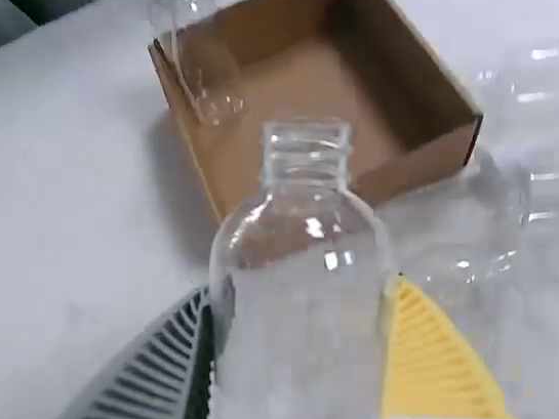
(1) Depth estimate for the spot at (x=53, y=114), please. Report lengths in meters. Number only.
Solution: 0.345
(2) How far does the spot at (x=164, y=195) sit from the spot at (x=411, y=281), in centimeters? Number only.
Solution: 16.4
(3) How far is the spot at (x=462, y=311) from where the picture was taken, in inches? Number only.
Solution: 9.8
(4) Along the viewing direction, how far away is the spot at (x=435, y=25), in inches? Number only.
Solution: 12.7
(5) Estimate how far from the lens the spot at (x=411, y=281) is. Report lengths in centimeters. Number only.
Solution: 26.0
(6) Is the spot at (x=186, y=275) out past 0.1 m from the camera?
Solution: Yes
